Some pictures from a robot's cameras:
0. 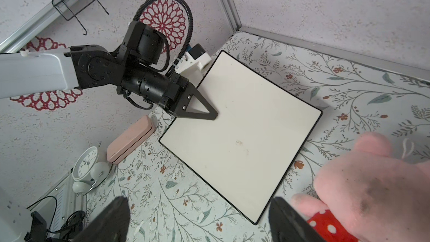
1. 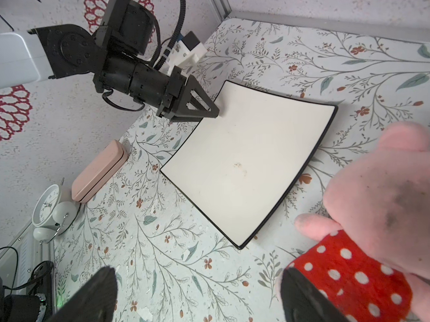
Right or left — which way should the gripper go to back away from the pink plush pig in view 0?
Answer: left
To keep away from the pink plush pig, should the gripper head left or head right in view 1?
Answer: left
